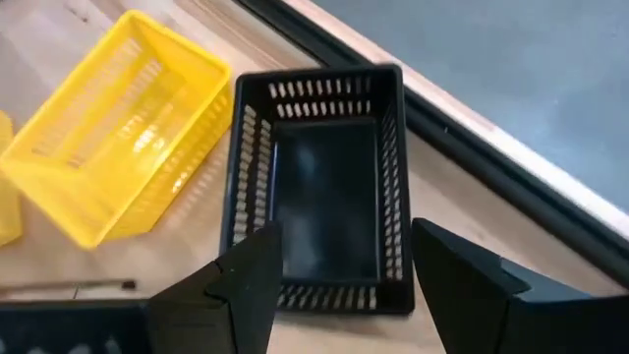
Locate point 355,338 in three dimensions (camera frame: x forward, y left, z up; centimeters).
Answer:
(21.7, -2.3, -10.9)

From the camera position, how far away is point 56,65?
0.321m

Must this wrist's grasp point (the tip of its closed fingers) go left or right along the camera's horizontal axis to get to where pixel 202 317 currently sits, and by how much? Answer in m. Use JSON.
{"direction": "left", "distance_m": 0.028}

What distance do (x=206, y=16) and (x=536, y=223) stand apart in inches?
13.26

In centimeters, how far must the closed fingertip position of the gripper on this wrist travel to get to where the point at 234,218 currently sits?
11.5

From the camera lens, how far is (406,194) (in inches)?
7.40

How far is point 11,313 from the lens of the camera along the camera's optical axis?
0.114 ft

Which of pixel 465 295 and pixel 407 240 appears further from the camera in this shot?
pixel 407 240

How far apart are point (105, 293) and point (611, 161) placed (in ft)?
1.300

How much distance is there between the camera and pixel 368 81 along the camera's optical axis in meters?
0.220

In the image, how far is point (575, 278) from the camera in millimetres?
211

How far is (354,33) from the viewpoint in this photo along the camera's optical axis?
278 millimetres

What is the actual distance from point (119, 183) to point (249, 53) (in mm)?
162

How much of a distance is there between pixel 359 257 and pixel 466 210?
0.279 feet

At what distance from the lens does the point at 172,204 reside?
0.865 feet

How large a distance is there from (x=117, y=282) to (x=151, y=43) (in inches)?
7.89

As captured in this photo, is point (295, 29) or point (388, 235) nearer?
point (388, 235)

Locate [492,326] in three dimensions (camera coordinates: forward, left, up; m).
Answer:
(0.064, -0.035, -0.030)

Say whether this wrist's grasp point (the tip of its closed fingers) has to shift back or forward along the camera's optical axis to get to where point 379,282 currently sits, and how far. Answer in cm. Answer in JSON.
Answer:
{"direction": "forward", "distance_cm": 10.7}

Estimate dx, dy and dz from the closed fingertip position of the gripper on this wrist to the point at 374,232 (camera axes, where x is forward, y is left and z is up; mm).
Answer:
(123, -29, -20)

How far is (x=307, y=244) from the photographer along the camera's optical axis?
23.6 cm

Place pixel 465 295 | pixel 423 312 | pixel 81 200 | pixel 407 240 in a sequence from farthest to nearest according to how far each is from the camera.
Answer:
pixel 81 200, pixel 423 312, pixel 407 240, pixel 465 295

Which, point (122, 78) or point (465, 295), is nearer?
point (465, 295)

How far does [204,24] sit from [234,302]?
0.319 m

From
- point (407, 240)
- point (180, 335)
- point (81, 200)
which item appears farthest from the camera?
point (81, 200)

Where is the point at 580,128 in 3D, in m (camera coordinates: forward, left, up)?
(0.244, -0.199, 0.039)

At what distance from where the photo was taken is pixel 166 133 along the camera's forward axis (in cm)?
28.2
